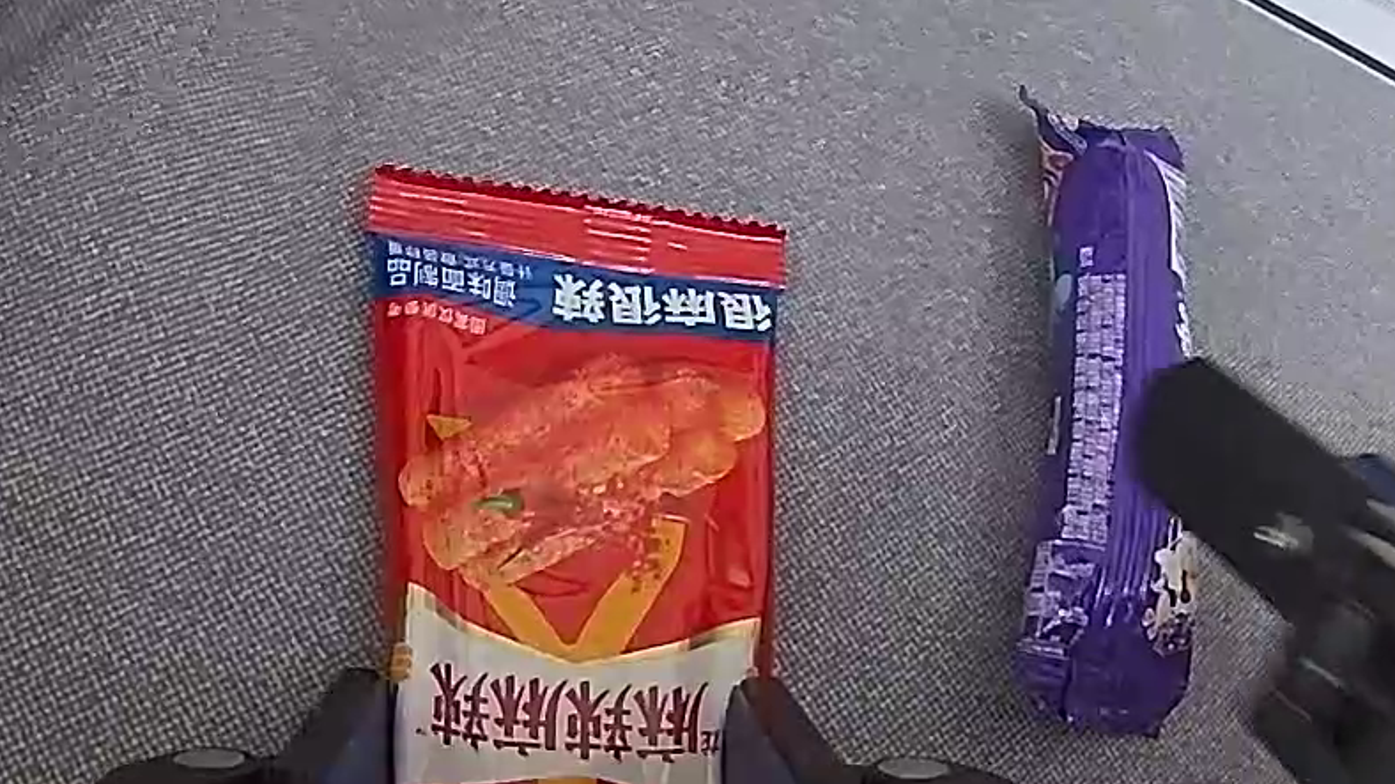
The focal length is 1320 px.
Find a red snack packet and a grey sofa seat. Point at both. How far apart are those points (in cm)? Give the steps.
Red snack packet: pixel (578, 625), depth ≈ 15.9 cm
Grey sofa seat: pixel (108, 342), depth ≈ 17.7 cm
Difference in the image plane ≈ 7.4 cm
Depth difference = 17.7 − 15.9 = 1.8 cm
Distance = √(difference in the image plane² + depth difference²) = √(7.4² + 1.8²) = 7.6 cm
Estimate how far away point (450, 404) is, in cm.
17.0
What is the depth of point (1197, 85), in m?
0.260
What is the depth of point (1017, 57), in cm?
24.6
